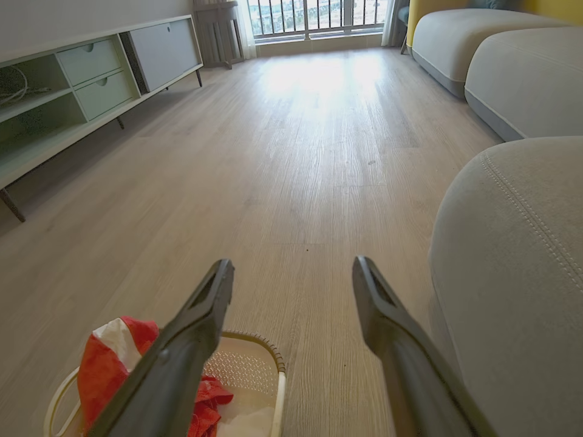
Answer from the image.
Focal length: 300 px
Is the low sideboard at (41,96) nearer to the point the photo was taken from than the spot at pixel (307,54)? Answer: Yes.
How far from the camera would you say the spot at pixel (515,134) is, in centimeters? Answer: 101.1 cm.
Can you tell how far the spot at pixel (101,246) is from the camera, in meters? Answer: 0.928 m.
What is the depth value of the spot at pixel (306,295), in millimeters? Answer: 687 mm.
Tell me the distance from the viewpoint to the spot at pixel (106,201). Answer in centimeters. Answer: 114.5 cm.
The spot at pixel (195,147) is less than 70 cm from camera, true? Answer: No.
